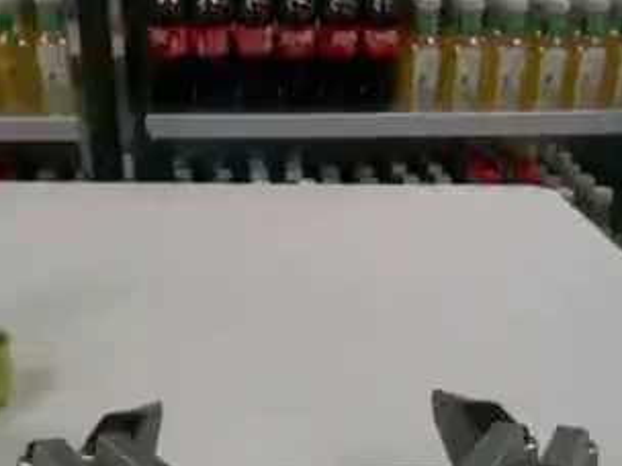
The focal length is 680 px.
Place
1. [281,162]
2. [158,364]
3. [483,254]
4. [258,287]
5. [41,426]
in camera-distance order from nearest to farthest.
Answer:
[41,426]
[158,364]
[258,287]
[483,254]
[281,162]

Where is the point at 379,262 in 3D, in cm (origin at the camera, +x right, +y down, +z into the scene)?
(5.3, 2.4, 53.7)

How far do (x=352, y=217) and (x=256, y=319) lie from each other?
199 millimetres

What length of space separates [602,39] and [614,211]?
33.0 centimetres

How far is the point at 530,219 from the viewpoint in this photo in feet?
2.08

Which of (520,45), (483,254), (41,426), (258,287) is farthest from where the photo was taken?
(520,45)

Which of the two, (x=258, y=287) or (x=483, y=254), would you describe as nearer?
(x=258, y=287)

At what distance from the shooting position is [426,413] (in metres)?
0.37

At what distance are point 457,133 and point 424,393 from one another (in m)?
0.89

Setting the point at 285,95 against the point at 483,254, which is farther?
the point at 285,95

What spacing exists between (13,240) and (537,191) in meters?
0.50

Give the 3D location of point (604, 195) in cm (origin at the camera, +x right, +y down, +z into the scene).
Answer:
(54.8, -6.9, 129.0)

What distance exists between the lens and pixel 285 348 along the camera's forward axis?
0.42 meters

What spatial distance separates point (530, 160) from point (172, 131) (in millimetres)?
704

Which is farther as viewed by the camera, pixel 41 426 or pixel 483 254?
pixel 483 254

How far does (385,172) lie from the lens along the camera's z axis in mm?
1369

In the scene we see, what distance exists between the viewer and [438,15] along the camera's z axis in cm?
118.8

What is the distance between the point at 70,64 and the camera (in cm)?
102.4

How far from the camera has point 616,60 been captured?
1.21 meters

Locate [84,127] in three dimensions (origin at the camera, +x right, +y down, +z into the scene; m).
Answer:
(-0.354, -0.164, 1.057)

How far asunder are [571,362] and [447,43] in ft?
2.81

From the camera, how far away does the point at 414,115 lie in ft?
3.87

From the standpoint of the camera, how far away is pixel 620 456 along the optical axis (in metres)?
0.34
